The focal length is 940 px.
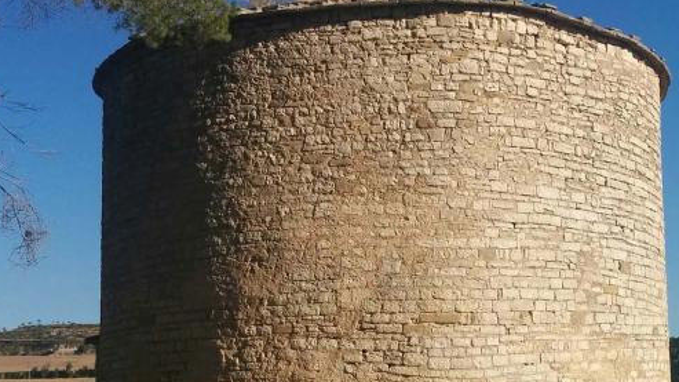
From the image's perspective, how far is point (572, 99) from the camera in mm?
11346

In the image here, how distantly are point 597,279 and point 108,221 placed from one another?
21.3 feet

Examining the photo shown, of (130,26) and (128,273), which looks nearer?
(130,26)

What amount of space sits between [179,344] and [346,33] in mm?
4124

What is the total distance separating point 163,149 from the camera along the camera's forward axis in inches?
470

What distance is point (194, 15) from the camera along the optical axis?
34.6 feet

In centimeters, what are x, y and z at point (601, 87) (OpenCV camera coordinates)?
(329, -131, 1167)

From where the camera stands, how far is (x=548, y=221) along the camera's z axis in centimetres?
1090

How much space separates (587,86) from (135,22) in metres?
5.35

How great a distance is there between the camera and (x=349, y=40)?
11099mm

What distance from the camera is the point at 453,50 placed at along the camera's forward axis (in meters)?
11.0

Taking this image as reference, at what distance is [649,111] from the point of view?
1262 centimetres

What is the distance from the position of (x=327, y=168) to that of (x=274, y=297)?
5.14 feet

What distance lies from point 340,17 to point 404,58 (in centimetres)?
90

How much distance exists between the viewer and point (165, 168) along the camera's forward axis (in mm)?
11852

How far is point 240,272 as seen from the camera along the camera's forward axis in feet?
35.9

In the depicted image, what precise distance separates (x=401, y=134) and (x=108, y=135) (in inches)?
181

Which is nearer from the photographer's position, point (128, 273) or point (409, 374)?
point (409, 374)

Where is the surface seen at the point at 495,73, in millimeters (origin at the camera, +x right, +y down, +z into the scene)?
(1826, -1377, 11003)

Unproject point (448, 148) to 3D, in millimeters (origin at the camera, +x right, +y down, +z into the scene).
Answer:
(1246, -490, 10752)
